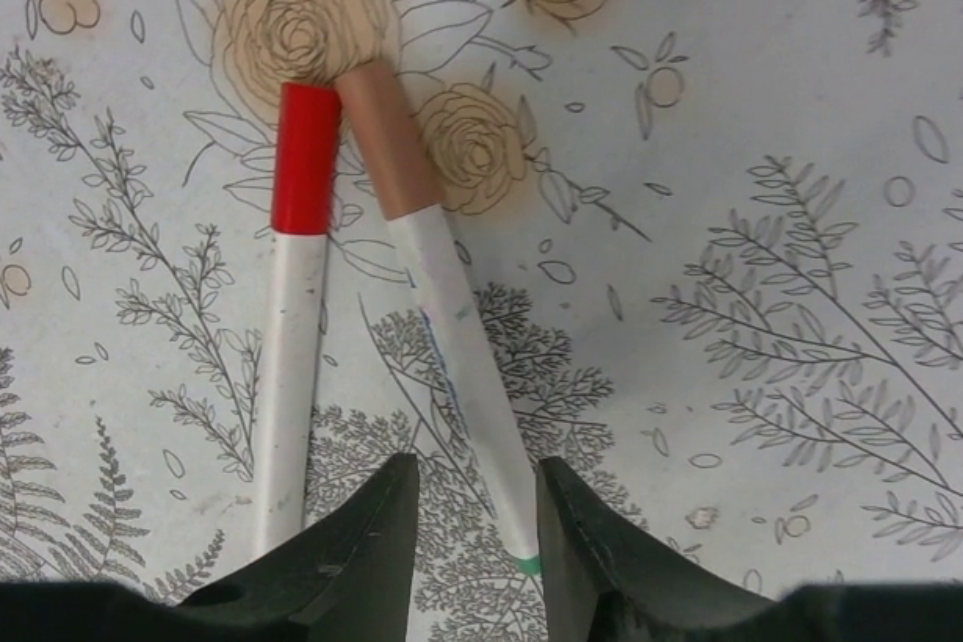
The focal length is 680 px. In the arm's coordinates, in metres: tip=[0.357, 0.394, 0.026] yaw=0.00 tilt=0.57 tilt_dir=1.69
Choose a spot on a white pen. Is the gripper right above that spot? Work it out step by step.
White pen: pixel (407, 188)
Going straight down, the gripper lands at: (481, 448)
Offset right in the image ≈ -0.015 m
Offset up in the image ≈ 0.058 m
Image right, in the arm's axes = (cos(yaw), sin(yaw)) = (cos(0.00), sin(0.00)) = (1.000, 0.000)
Image up, in the arm's axes = (-sin(yaw), cos(yaw)) = (0.000, 1.000)
Move = offset right · image right + offset up · image up = -0.015 · (1.000, 0.000) + 0.058 · (0.000, 1.000) = (-0.015, 0.058) m
New position = tip + move = (0.357, 0.394) + (-0.015, 0.058) = (0.342, 0.452) m
Distance to move = √((-0.015)² + 0.058²) = 0.060 m
Lined up (within 0.02 m)? 0.060 ≥ 0.02, so no
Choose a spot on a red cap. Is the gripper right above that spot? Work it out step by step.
Red cap: pixel (310, 102)
Going straight down, the gripper lands at: (481, 448)
Offset right in the image ≈ -0.035 m
Offset up in the image ≈ 0.076 m
Image right, in the arm's axes = (cos(yaw), sin(yaw)) = (cos(0.00), sin(0.00)) = (1.000, 0.000)
Image up, in the arm's axes = (-sin(yaw), cos(yaw)) = (0.000, 1.000)
Move = offset right · image right + offset up · image up = -0.035 · (1.000, 0.000) + 0.076 · (0.000, 1.000) = (-0.035, 0.076) m
New position = tip + move = (0.357, 0.394) + (-0.035, 0.076) = (0.322, 0.470) m
Distance to move = √((-0.035)² + 0.076²) = 0.084 m
Lined up (within 0.02 m)? 0.084 ≥ 0.02, so no
